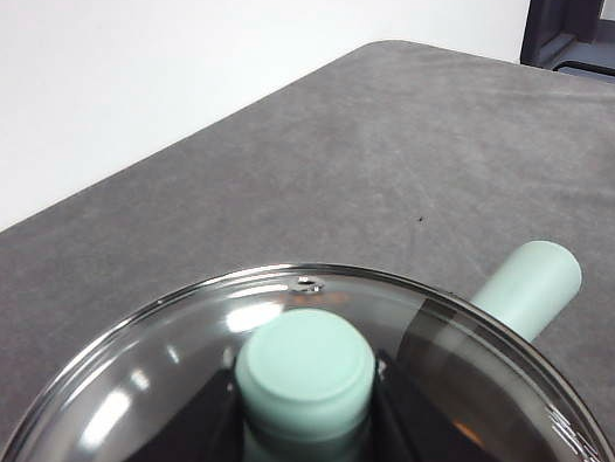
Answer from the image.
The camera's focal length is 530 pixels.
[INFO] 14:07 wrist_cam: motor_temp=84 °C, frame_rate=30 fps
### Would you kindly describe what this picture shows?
The picture shows a close view of a glass lid with a pale green knob, with a matching pale green handle sticking out beside it, on a dark grey surface near a white area.

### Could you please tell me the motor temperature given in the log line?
84 °C

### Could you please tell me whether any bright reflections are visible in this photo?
Yes, there are bright white reflections on the shiny glass surface.

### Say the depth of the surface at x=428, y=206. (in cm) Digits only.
46.8

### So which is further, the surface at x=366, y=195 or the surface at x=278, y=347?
surface at x=366, y=195

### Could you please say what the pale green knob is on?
The pale green knob is on top of a clear glass lid.

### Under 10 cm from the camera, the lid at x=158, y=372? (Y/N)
N

